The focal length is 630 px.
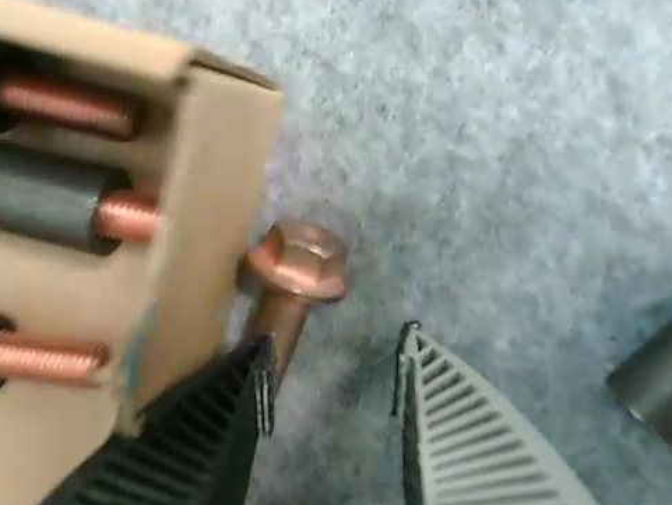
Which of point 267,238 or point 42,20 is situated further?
point 267,238

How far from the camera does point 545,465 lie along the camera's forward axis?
0.088 meters

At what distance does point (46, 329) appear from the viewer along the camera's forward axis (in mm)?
145

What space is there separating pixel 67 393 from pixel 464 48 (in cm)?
11.6

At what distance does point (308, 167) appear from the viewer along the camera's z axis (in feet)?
0.422

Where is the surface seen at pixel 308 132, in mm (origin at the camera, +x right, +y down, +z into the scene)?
(-6, -24, 127)

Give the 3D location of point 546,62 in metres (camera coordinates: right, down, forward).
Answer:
(0.038, -0.035, 0.117)

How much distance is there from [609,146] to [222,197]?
2.80 inches

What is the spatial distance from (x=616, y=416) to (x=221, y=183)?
0.294 feet

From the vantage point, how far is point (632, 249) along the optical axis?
0.121m

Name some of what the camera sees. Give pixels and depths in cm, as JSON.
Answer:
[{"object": "bolt", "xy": [289, 288], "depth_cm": 11.7}]

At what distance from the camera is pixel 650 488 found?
0.424 feet

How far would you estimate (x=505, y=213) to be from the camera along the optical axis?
0.124 metres

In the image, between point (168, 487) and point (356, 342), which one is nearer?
point (168, 487)

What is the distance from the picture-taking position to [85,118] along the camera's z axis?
0.409ft

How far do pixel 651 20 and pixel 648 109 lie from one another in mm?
15

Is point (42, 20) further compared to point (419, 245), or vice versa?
point (419, 245)

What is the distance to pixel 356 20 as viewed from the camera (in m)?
0.121
